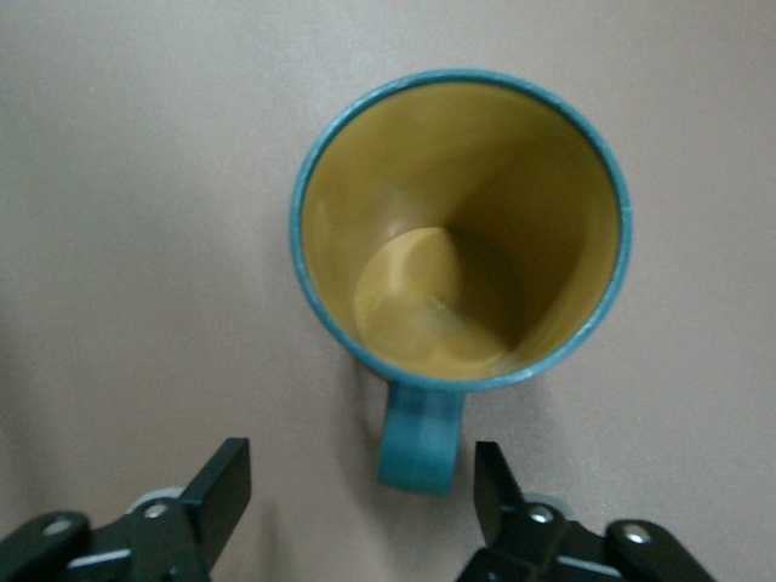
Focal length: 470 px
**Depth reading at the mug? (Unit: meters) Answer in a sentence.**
Looking through the camera, the mug is about 0.211 m away.

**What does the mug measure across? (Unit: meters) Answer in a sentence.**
The physical width of the mug comes out to 0.076 m.

